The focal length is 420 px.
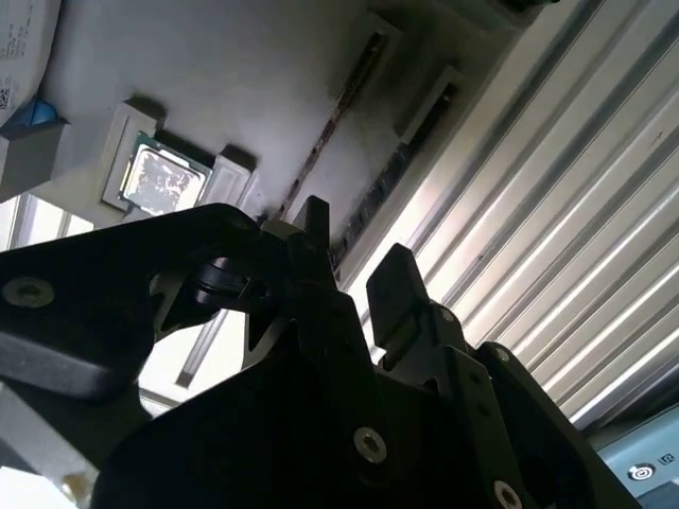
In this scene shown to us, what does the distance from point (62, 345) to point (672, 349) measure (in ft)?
1.11

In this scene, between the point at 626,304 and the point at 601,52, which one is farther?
the point at 626,304

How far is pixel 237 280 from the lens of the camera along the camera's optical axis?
0.10 meters

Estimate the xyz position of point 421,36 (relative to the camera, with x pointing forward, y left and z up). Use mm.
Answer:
(180, -36, 94)

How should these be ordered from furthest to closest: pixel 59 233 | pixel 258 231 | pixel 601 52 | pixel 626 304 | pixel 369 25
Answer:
pixel 626 304
pixel 59 233
pixel 601 52
pixel 369 25
pixel 258 231

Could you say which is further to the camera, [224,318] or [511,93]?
[224,318]

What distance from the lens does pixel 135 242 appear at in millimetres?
85

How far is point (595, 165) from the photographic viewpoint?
21.6 cm

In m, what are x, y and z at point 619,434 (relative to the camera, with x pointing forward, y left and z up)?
(0.283, -0.191, -0.123)

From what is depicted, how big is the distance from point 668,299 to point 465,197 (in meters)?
0.15

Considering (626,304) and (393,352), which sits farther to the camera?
(626,304)

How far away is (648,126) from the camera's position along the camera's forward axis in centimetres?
20.6

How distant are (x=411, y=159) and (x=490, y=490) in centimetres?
15.4

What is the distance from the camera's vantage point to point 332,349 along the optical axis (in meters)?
0.08

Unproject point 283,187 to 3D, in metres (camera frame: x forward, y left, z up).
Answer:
(0.212, 0.028, 0.034)

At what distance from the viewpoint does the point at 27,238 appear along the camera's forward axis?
23.7cm

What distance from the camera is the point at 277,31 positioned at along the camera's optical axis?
0.18 metres

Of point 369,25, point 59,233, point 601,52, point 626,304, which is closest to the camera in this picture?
point 369,25

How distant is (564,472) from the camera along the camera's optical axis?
0.269ft

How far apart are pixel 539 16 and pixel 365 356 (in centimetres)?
18.3

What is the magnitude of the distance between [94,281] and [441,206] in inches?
7.30

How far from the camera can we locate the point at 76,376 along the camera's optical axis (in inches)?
2.42

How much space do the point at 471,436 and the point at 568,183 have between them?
0.625 feet
